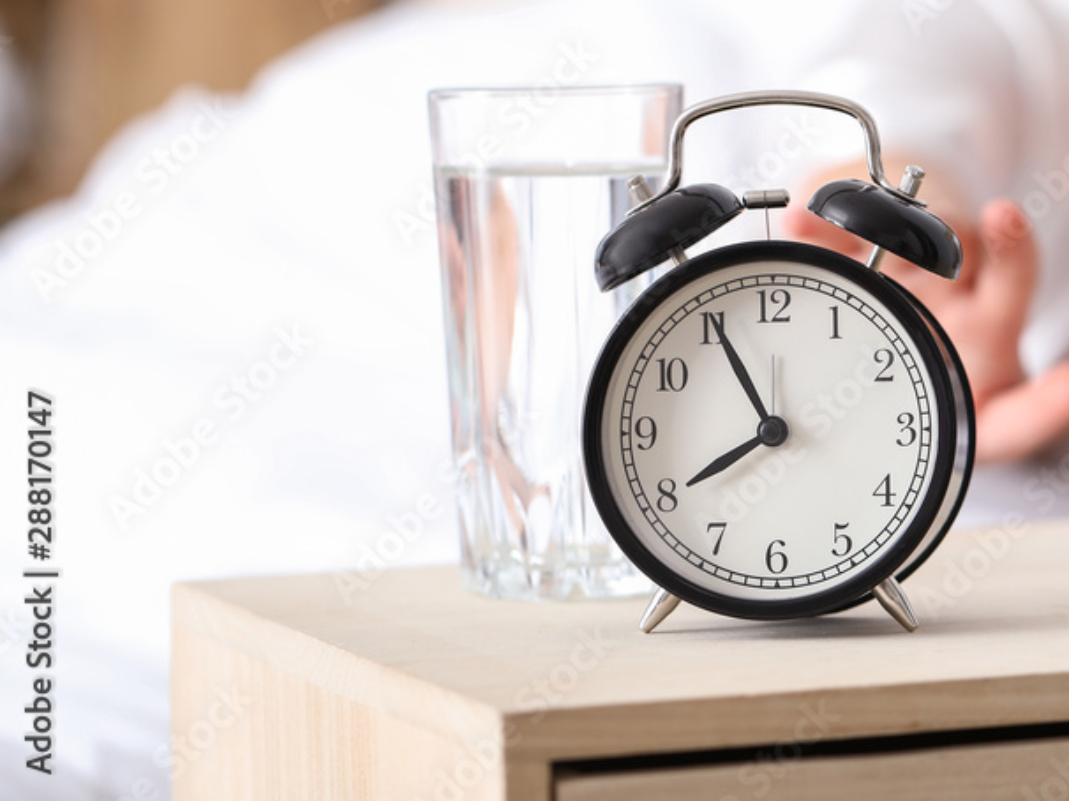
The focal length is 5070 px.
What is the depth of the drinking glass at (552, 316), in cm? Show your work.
Edges: (558, 85), (558, 599)
Real span: about 14.8 cm
Apparent span = 599 - 85 = 514 px
Depth = focal length * real span / apparent span = 5070 * 14.8 / 514 = 146.0 cm
